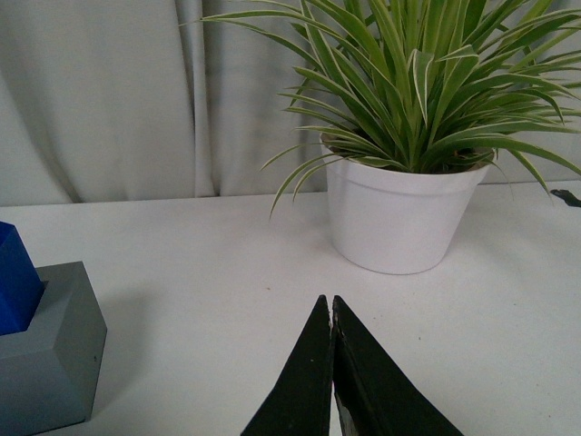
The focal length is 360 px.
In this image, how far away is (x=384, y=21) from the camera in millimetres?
279

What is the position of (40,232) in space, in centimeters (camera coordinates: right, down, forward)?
(-33.8, 1.3, 48.3)

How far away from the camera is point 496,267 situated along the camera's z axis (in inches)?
16.60

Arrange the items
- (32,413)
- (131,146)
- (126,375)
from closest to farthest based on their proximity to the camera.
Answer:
(32,413)
(126,375)
(131,146)

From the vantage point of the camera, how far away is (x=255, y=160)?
0.546 metres

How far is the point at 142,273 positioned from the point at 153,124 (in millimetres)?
206

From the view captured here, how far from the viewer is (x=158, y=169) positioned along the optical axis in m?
0.532

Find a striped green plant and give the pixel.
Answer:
(413, 100)

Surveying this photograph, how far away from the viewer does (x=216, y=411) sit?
0.268m

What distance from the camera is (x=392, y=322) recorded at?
0.345 m

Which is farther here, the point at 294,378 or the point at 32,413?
the point at 32,413

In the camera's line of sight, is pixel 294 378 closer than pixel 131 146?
Yes

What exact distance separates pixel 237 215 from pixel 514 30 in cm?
38.5

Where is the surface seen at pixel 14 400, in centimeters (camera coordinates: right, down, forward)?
(-17.8, 11.4, 23.0)

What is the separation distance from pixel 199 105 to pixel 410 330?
14.26 inches

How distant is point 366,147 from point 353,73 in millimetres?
74

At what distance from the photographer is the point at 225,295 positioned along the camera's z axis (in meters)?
0.378

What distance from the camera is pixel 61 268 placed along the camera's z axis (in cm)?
28.3
